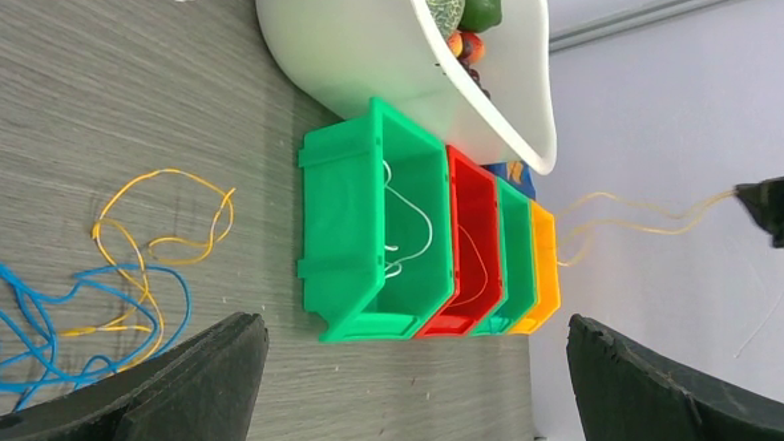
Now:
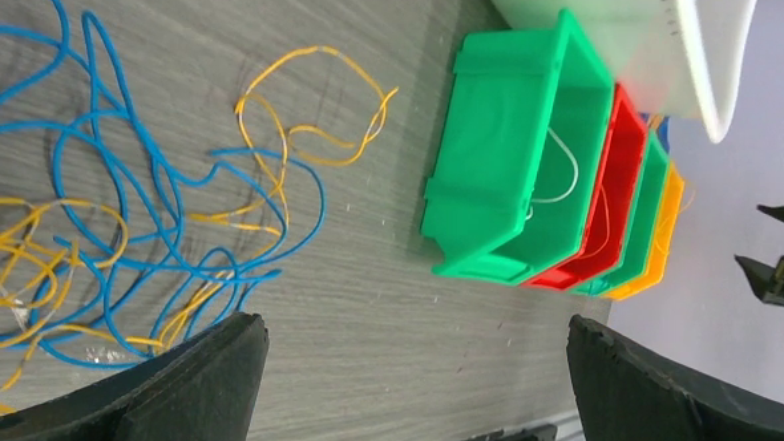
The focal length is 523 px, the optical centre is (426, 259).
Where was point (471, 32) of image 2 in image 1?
[308, 132]
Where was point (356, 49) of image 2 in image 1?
[200, 165]
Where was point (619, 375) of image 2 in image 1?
on the gripper
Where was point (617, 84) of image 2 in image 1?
[447, 146]
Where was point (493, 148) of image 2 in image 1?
[345, 220]
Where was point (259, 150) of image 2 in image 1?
[123, 266]
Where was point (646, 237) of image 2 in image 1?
[528, 269]
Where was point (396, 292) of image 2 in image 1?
[293, 369]
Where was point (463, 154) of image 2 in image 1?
[323, 232]
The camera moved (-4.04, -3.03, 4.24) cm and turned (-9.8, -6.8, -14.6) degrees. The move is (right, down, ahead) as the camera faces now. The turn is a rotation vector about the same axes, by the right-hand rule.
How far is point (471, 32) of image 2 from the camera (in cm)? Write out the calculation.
Same point in image 1: (308, 132)
Lens distortion: small
With the camera's turn undone = (308, 132) rotated by (9.8, 6.8, 14.6) degrees = (415, 16)
Parallax in x = 415 − 471 = -56 px
Pixels from centre = 415 − 426 = -11 px
Depth = (focal length × move right − pixels from centre × move ahead) / parallax = (523 × (-4.04) − (-11) × 4.24) / (-56) = (-2112.92 − (-46.64)) / (-56) = -2066.28 / (-56) = 36.9 cm
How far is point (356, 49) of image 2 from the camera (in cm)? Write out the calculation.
Same point in image 1: (200, 165)
Lens distortion: small
With the camera's turn undone = (200, 165) rotated by (9.8, 6.8, 14.6) degrees = (302, 27)
Parallax in x = 302 − 356 = -54 px
Pixels from centre = 302 − 426 = -124 px
Depth = (focal length × move right − pixels from centre × move ahead) / parallax = (523 × (-4.04) − (-124) × 4.24) / (-54) = (-2112.92 − (-525.76)) / (-54) = -1587.16 / (-54) = 29.4 cm
